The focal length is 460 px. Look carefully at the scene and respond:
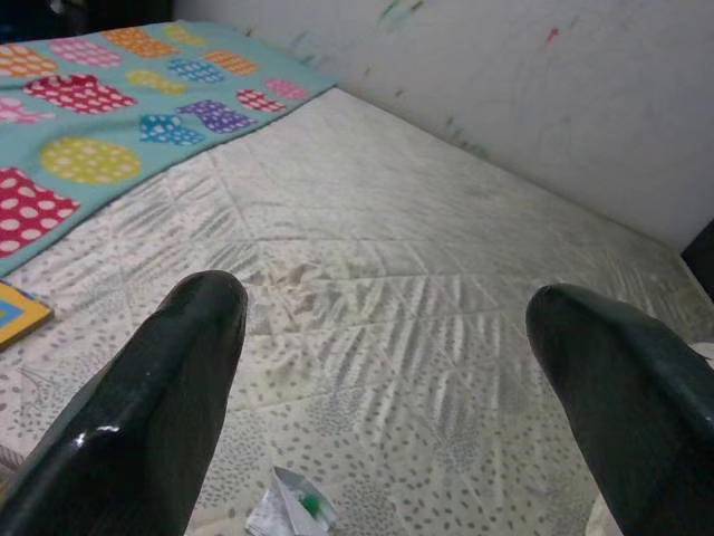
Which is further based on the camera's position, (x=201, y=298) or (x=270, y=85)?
(x=270, y=85)

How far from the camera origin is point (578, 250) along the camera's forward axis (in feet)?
3.84

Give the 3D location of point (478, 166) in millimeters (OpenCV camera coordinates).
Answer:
(366, -303, 1387)

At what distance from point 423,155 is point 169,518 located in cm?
128.9

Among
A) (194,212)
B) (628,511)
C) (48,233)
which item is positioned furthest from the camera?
(194,212)

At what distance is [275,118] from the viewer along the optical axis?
1.09 m

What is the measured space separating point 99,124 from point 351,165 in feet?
1.68

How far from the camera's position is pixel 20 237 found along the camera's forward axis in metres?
0.55

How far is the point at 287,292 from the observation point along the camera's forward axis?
25.51 inches

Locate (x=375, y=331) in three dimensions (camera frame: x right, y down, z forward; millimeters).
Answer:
(24, 94, 650)

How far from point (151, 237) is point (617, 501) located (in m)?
0.66

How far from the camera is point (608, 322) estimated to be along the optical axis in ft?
0.25

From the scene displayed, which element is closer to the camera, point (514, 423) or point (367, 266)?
point (514, 423)

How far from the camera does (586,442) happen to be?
8.1 cm

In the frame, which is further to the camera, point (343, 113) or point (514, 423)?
point (343, 113)

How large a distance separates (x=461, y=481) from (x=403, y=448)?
75mm

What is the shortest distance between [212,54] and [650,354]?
139.4 cm

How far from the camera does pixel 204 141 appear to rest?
2.903 ft

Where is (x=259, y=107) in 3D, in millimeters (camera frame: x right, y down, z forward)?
(-242, -385, 1103)

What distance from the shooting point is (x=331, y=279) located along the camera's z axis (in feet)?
2.32

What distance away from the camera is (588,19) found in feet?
4.08

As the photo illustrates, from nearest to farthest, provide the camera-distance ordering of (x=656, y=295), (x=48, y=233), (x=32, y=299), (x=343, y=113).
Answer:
1. (x=32, y=299)
2. (x=48, y=233)
3. (x=656, y=295)
4. (x=343, y=113)

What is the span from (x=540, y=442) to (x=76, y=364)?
56.4cm
